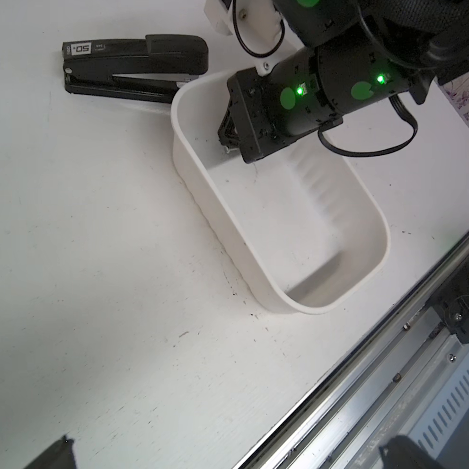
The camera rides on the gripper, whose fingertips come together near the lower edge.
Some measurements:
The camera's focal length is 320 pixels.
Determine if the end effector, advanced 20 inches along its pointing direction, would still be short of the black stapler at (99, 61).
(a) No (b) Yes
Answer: (a)
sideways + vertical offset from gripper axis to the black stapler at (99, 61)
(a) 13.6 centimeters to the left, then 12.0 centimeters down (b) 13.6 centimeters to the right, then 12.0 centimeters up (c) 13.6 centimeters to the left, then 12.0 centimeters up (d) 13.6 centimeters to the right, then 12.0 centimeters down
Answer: (c)
